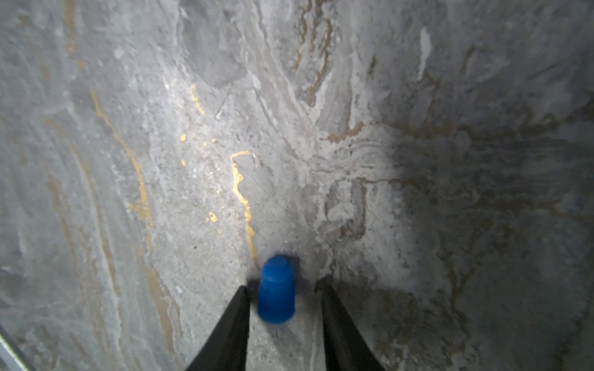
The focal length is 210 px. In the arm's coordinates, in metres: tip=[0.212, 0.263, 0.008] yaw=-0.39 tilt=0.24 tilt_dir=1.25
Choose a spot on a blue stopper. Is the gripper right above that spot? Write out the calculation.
Blue stopper: at (277, 286)
Going straight down, the gripper lands at: (289, 300)
Gap right in the image ≈ -0.005 m
Gap up in the image ≈ 0.012 m
Image right, in the arm's axes = (cos(yaw), sin(yaw)) = (cos(-0.39), sin(-0.39)) = (0.925, -0.380)
Image up, in the arm's axes = (-sin(yaw), cos(yaw)) = (0.380, 0.925)
Move = gap right × image right + gap up × image up = -0.005 × (0.925, -0.380) + 0.012 × (0.380, 0.925) = (0.000, 0.013) m
New position = tip + move = (0.212, 0.263) + (0.000, 0.013) = (0.212, 0.276) m
Length of the move = √(0.000² + 0.013²) = 0.013 m
Lined up (within 0.02 m)? 0.013 < 0.02, so yes
